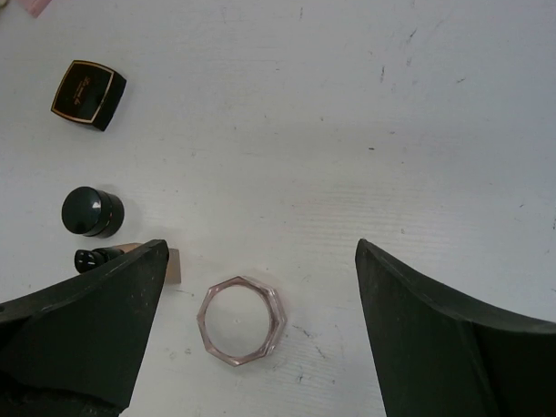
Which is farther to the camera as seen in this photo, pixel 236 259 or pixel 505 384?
pixel 236 259

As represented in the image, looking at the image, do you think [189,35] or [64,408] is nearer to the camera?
[64,408]

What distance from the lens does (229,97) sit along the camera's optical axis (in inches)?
13.61

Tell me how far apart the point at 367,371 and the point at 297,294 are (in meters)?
0.079

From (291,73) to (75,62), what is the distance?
23.6 cm

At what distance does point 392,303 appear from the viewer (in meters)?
0.106

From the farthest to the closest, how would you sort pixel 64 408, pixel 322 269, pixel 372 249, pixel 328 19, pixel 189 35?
1. pixel 189 35
2. pixel 328 19
3. pixel 322 269
4. pixel 372 249
5. pixel 64 408

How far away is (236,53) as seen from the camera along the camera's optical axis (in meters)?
0.354

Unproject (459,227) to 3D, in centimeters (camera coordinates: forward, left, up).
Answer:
(27.5, -14.1, -1.4)

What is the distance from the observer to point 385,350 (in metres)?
0.113

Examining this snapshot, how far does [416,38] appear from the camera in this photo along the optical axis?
12.26 inches

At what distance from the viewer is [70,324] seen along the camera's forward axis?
0.262ft

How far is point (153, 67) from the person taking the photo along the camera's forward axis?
375mm

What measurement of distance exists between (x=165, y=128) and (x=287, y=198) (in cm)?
14.7

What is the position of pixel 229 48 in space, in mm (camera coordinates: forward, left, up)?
(357, 48, 160)

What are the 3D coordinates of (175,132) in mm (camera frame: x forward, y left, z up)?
(353, 102, 75)

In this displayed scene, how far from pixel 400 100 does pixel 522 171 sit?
0.109 m

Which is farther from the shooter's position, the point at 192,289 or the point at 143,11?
the point at 143,11

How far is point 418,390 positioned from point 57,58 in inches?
19.23

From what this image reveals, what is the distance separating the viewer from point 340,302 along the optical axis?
0.285 meters

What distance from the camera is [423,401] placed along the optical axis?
0.085 metres

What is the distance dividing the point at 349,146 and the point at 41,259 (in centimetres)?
33.0

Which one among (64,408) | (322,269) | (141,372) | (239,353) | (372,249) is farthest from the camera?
(141,372)
